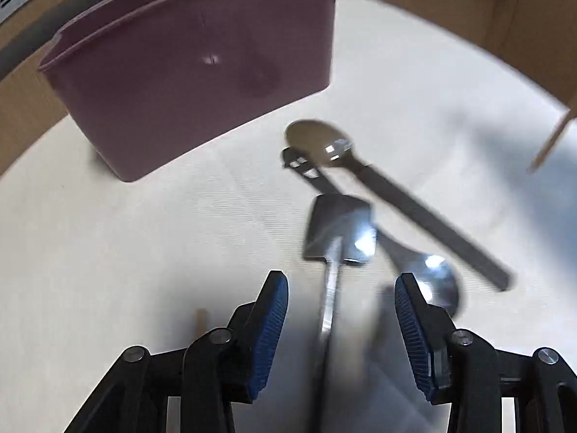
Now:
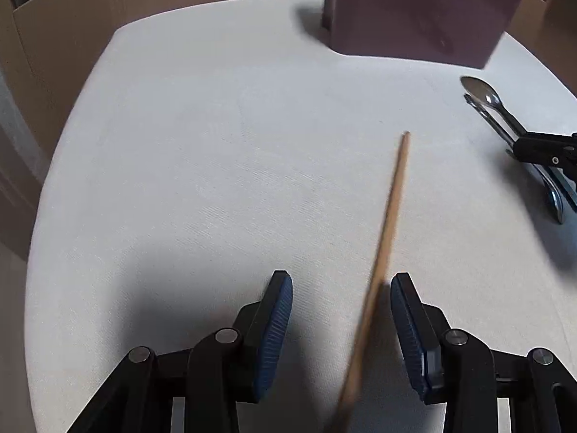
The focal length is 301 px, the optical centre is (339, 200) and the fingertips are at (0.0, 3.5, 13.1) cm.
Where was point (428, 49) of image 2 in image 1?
[240, 101]
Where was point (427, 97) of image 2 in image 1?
[229, 207]
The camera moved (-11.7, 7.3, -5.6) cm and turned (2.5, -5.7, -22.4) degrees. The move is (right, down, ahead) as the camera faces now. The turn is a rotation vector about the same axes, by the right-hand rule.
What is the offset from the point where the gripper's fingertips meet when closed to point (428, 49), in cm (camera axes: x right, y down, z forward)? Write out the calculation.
In image 1: (240, 101)
Lens distortion: too large to triangulate
Depth by eye ~ 25.3 cm
Right of the camera ~ 8.5 cm
Down from the camera ~ -14.5 cm
Offset = (right, down, depth) - fingertips = (8.5, -14.5, 25.3) - (0.0, 3.5, 13.1) = (8.5, -18.0, 12.2) cm
Between the fingers? no
